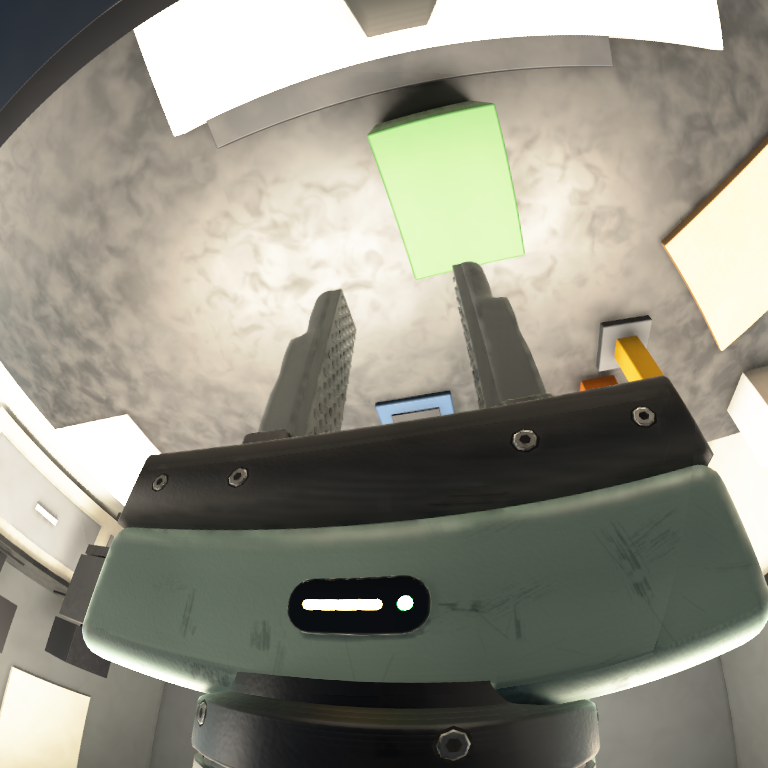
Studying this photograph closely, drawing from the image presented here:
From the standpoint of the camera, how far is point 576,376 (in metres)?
0.48

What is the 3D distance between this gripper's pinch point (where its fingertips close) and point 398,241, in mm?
250

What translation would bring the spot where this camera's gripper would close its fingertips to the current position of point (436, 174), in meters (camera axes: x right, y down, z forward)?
(0.030, -0.112, 0.099)

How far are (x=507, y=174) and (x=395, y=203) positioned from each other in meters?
0.08

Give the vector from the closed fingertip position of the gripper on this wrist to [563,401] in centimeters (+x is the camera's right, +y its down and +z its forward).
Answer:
(2.3, 3.6, -8.7)

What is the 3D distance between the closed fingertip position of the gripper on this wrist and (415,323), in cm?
29.2

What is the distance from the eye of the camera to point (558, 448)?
0.06 m

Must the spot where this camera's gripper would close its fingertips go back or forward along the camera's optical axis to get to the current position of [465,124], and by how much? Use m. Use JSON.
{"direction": "forward", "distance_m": 0.073}

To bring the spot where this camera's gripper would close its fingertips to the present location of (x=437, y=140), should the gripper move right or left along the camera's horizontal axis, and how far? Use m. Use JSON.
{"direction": "right", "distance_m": 0.029}

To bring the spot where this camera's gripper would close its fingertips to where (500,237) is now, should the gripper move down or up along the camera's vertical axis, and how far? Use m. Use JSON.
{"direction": "up", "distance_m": 0.077}

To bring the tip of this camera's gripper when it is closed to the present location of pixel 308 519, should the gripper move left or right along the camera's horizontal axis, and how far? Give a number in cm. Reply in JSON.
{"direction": "left", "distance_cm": 1.8}

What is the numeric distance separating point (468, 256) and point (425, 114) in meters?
0.12

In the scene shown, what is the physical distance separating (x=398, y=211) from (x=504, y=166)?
83mm

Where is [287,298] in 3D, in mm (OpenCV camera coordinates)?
(-106, -94, 421)

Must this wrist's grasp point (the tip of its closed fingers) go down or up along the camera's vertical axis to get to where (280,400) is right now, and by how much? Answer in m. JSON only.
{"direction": "down", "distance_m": 0.037}

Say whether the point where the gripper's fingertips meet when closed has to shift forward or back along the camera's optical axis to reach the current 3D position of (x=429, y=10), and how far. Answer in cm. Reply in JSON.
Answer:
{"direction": "forward", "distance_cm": 2.3}

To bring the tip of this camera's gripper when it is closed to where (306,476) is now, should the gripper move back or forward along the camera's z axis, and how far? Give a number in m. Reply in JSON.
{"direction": "back", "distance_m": 0.084}

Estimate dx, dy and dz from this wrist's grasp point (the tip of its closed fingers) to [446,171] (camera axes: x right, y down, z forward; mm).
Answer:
(36, -114, 97)

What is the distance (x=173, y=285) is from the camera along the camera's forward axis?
16.13 inches

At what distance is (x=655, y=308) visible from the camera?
0.40m
